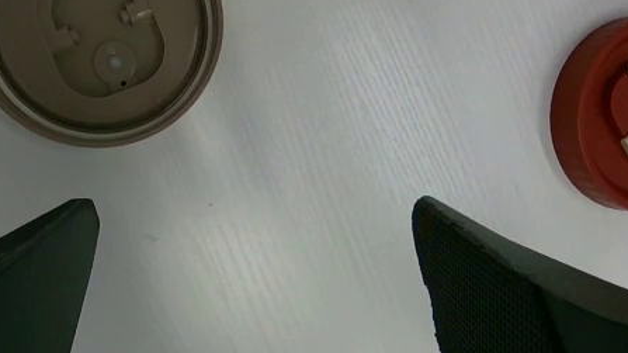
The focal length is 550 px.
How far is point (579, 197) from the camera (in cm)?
31.6
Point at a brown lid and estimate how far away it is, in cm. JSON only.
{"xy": [93, 13], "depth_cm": 25.6}
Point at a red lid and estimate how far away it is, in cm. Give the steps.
Location: (621, 90)
Opposite edges: (619, 20), (619, 207)
Span in pixels = 207 - 20 = 187 px
Actual span ~ 10.4 cm
Depth = focal length * actual span / span in pixels = 550 * 10.4 / 187 = 30.6 cm
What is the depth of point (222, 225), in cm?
27.9
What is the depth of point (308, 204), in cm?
28.6
